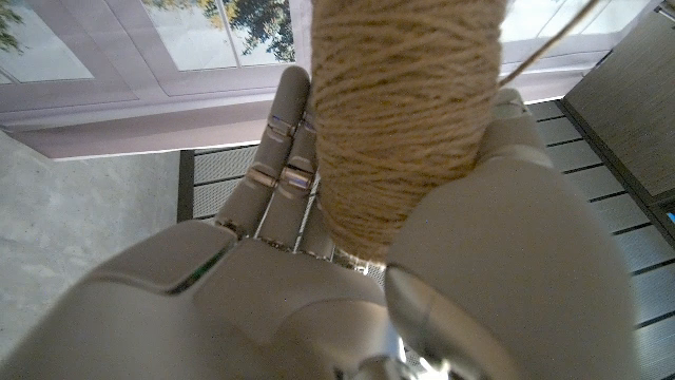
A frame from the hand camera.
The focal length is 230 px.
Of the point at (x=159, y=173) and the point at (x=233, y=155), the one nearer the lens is the point at (x=159, y=173).
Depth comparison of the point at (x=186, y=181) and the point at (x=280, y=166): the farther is the point at (x=186, y=181).
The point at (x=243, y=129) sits sixty-two centimetres from the camera.
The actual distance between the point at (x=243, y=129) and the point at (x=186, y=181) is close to ninety-four centimetres.
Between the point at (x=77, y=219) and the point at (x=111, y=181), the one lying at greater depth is the point at (x=111, y=181).
